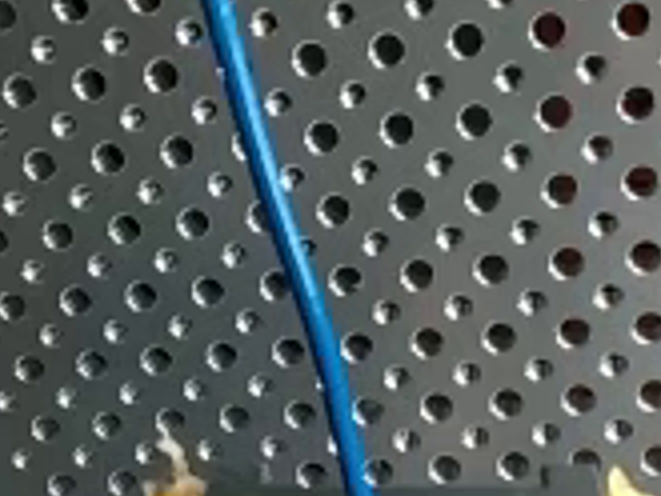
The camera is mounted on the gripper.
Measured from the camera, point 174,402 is 14 inches away.
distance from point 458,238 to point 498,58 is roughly 2 inches
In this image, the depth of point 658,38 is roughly 12 inches.
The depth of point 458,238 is 13 inches.
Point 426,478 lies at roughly 14 inches from the camera.
